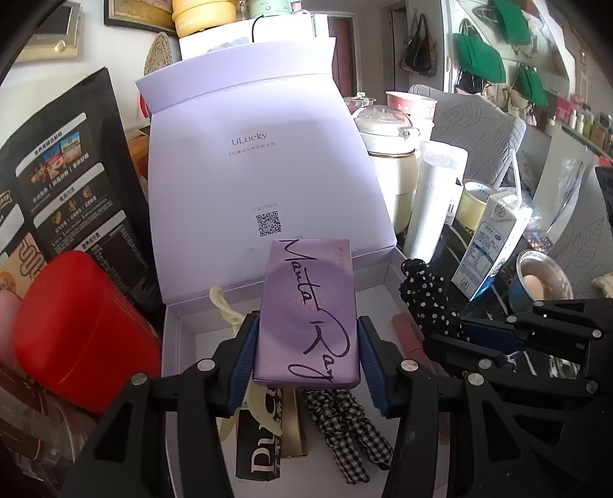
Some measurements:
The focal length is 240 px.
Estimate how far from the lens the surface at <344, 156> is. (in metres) 0.211
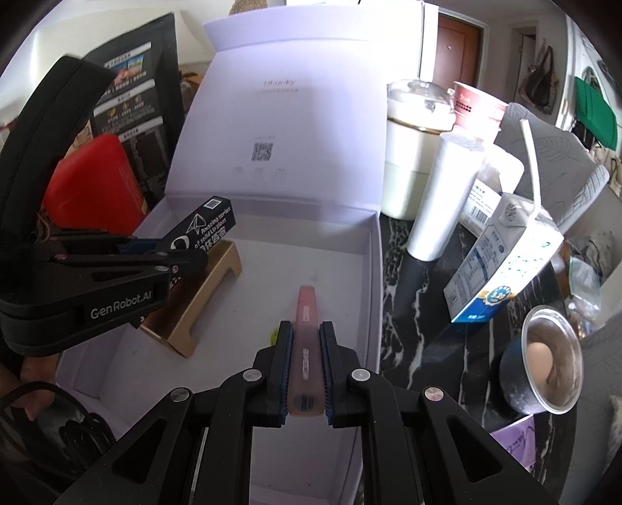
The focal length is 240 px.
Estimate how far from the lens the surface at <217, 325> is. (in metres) 0.188
